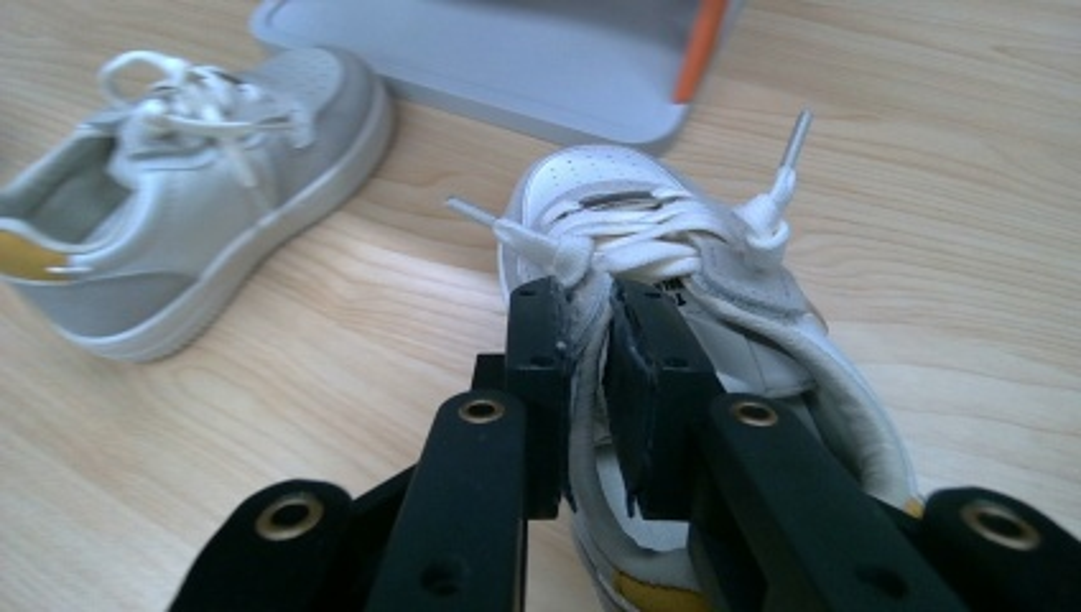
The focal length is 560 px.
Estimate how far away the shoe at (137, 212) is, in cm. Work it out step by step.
Actual span ≈ 14.2 cm
Edges: (37, 304), (315, 50)
Span in the image = √((315 − 37)² + (304 − 50)²) = 377 px
Distance = focal length × actual span / span in the image = 560 × 14.2 / 377 = 21.1 cm
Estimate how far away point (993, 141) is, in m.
0.232
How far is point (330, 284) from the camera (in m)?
0.230
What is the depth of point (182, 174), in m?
0.186
